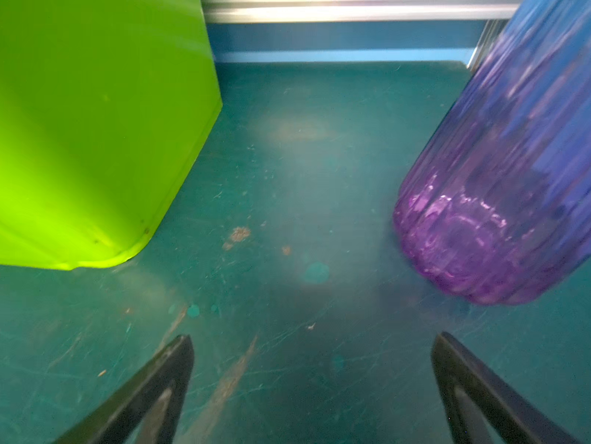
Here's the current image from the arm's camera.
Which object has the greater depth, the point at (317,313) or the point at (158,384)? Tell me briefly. The more distant is the point at (317,313).
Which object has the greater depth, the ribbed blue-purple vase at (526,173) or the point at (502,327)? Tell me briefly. The more distant is the point at (502,327).
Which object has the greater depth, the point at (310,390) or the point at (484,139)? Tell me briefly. The more distant is the point at (310,390).
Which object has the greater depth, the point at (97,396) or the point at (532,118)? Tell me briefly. The more distant is the point at (97,396).
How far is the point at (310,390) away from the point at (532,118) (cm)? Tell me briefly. About 15.8 centimeters, straight-line.
